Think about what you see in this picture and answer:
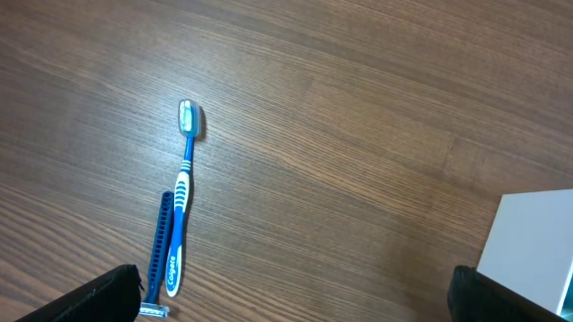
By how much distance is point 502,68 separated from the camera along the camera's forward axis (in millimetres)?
352

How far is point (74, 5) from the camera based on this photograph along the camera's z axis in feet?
1.18

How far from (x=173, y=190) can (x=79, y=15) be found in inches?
8.72

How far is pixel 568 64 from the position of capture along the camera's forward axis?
13.96 inches

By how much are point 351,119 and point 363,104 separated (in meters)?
0.02

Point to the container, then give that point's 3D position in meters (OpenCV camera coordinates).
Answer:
(538,247), at (0.204, 0.069, 0.249)

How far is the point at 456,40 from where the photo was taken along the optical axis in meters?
0.36

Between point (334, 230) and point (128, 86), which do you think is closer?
point (334, 230)

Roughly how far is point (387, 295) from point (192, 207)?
0.691 feet

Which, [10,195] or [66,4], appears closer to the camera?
[10,195]

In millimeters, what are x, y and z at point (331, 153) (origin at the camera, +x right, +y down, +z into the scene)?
(46, -8, 333)

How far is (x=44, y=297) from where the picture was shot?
0.30 meters

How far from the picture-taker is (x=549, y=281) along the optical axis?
22.6 centimetres

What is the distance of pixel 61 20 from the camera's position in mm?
355

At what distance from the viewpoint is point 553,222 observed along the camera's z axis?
246mm

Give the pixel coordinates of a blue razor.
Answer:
(159,256)

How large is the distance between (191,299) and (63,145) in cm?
20.2

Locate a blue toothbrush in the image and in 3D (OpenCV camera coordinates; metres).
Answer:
[182, 197], at (-0.100, 0.035, 0.311)

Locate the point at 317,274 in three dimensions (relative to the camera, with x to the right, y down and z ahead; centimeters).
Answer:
(3.0, 11.1, 31.1)

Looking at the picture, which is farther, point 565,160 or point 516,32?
point 516,32
